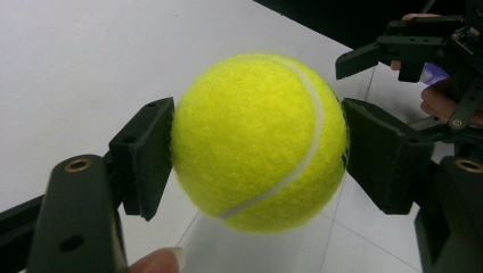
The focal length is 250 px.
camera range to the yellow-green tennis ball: 79 mm
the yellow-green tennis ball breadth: 65 mm
